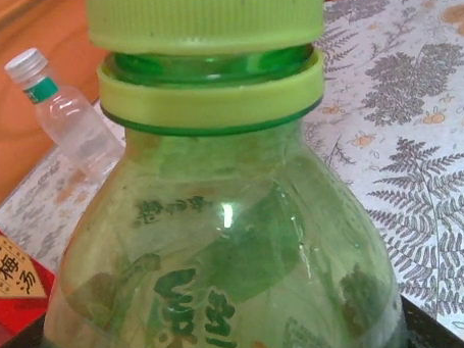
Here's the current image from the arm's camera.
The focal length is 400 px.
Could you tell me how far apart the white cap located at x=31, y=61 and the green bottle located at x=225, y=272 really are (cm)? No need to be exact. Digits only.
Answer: 43
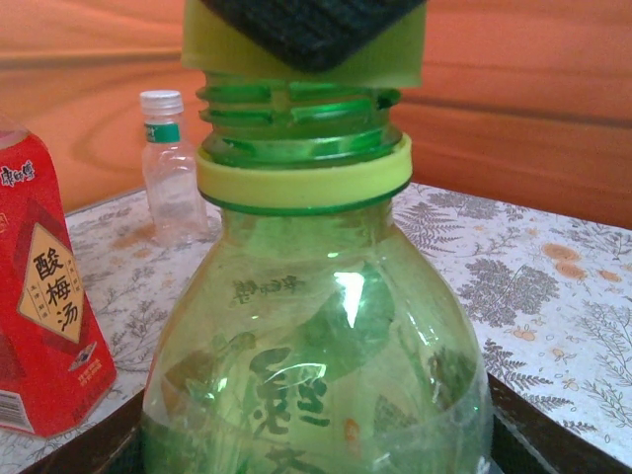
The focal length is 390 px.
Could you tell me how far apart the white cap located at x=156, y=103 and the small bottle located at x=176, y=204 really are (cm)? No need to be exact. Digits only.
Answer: 11
